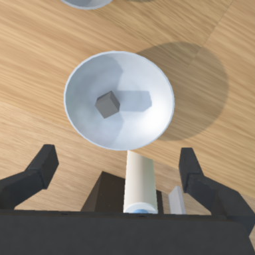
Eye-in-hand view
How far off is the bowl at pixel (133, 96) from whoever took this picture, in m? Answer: Approximately 0.405 m.
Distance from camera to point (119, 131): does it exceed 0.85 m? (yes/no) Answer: No
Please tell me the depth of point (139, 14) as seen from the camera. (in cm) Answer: Roughly 33.5 cm from the viewpoint.
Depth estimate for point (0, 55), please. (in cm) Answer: 38.0 cm, roughly.
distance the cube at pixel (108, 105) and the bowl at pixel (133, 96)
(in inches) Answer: Just about 2.2 in.
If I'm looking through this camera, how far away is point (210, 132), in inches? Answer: Close to 17.5 in.
